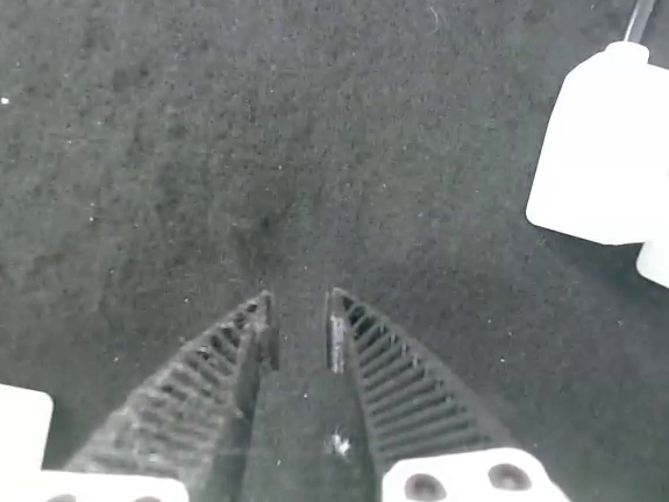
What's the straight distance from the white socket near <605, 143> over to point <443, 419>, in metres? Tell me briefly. The Euclidean distance from the white socket near <605, 143> to point <443, 419> measures 0.101 metres.
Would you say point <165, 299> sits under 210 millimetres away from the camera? Yes.
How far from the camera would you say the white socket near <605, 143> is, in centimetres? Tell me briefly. The depth of the white socket near <605, 143> is 14.9 centimetres.
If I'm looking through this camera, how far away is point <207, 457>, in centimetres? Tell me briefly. Looking through the camera, point <207, 457> is about 8.2 centimetres away.
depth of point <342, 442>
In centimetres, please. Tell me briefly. The depth of point <342, 442> is 15.2 centimetres.
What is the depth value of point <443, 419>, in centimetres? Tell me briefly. Point <443, 419> has a depth from the camera of 9.0 centimetres.
